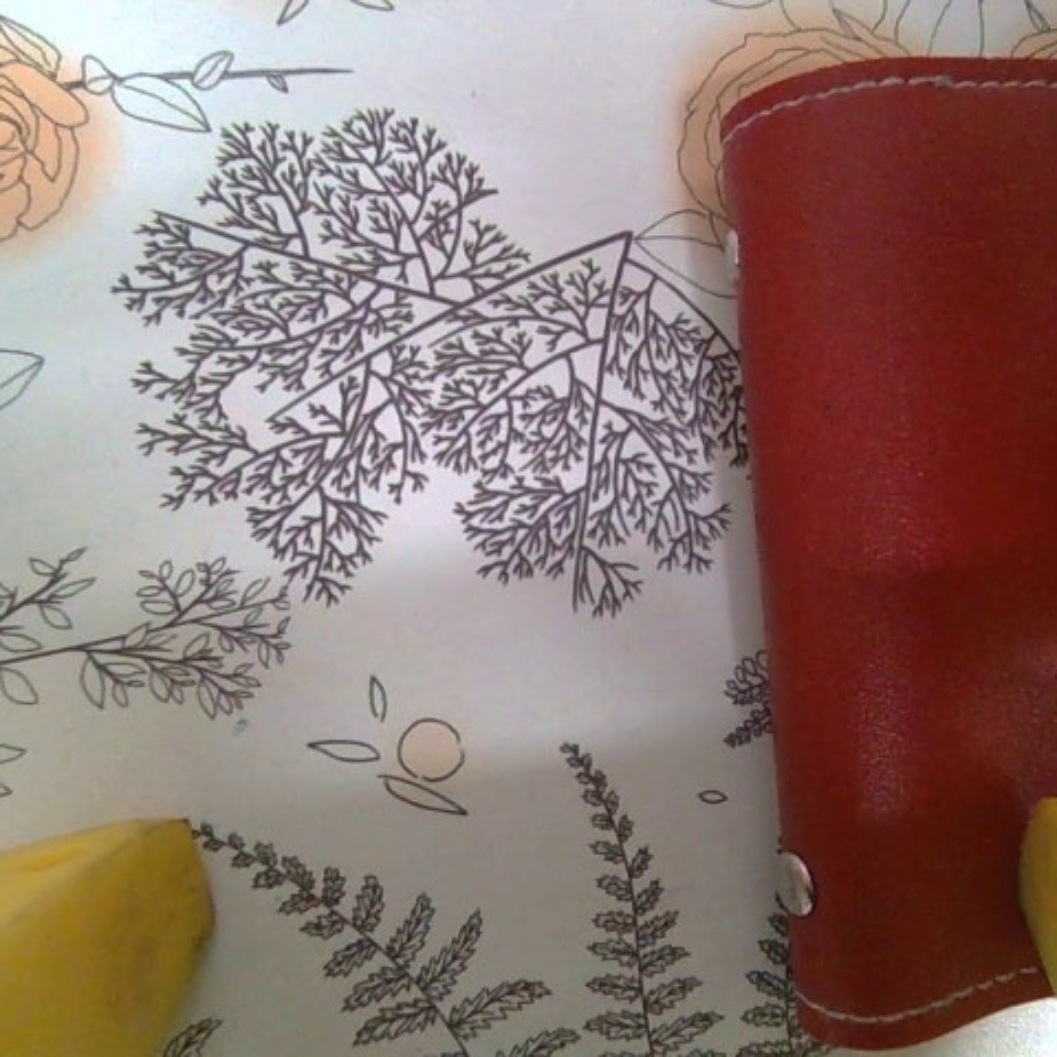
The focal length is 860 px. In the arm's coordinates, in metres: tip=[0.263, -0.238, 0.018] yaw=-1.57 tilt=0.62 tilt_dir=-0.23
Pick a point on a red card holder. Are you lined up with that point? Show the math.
Red card holder: at (1011, 265)
Spot straight below the gripper: (594, 833)
Gap right in the picture ~ 0.043 m
Gap up in the picture ~ 0.061 m
Picture right, in the arm's axes = (cos(yaw), sin(yaw)) = (cos(-1.57), sin(-1.57)) = (0.001, -1.000)
Picture up, in the arm's axes = (-sin(yaw), cos(yaw)) = (1.000, 0.001)
Move = gap right * picture right + gap up * picture up = 0.043 * (0.001, -1.000) + 0.061 * (1.000, 0.001) = (0.061, -0.043) m
New position = tip + move = (0.263, -0.238) + (0.061, -0.043) = (0.324, -0.281) m
Distance to move = sqrt(0.061**2 + (-0.043)**2) = 0.075 m
Lined up (within 0.02 m)? 0.075 >= 0.02, so no
